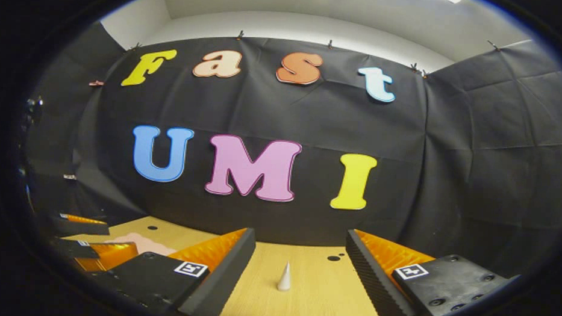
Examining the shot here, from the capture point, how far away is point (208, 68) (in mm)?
724

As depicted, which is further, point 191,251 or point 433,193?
point 433,193

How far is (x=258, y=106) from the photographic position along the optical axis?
0.712 m

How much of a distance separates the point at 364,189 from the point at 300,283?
0.515 meters

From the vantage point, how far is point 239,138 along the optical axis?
2.352 ft

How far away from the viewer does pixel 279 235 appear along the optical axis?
2.431 feet

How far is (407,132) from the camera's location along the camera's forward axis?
28.02 inches

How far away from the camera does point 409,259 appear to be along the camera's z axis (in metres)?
0.069

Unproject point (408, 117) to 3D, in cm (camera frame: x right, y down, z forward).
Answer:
(61.4, -24.1, 71.1)

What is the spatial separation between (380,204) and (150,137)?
117.6 centimetres

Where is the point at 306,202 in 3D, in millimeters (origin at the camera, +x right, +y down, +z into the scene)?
(102, 207, 728)

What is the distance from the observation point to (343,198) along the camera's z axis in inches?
28.53

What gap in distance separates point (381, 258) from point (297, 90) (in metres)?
0.746

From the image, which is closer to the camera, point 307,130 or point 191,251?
point 191,251

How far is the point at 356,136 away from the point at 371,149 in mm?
98

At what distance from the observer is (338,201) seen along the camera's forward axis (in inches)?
28.56

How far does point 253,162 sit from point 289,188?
0.602ft

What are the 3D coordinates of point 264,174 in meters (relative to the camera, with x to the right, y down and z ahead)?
(-0.065, 0.072, 0.721)

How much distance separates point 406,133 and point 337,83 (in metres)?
0.425

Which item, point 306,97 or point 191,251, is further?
point 306,97

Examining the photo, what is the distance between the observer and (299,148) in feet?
2.351
